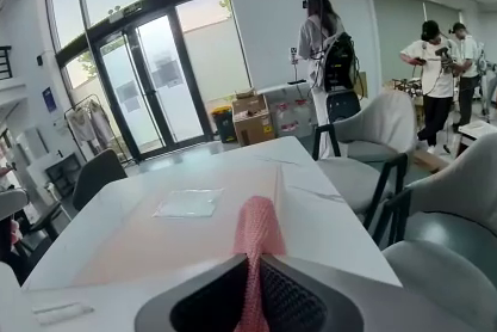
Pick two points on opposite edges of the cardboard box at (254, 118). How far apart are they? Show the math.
Real size ≈ 44.4 cm
Edge pixels: (234, 124), (270, 115)
Size in pixels = √((270 − 234)² + (124 − 115)²) = 37 px
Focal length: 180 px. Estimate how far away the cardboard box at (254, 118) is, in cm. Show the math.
Depth = focal length × real size / size in pixels = 180 × 44.4 / 37 = 216.0 cm
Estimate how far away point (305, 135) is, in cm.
239.2
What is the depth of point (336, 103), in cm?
123.9
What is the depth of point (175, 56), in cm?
246.7
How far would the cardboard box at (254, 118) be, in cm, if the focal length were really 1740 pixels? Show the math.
Depth = focal length × real size / size in pixels = 1740 × 44.4 / 37 = 2088.0 cm
